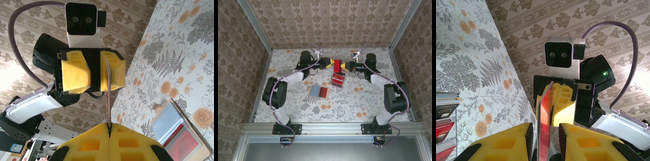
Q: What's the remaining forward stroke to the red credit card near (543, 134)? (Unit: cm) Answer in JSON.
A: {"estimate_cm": 2.3}
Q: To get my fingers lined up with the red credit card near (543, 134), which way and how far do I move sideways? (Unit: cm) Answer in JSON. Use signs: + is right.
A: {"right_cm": -0.2}
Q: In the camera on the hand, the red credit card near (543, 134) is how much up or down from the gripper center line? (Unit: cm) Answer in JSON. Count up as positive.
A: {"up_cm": -3.2}
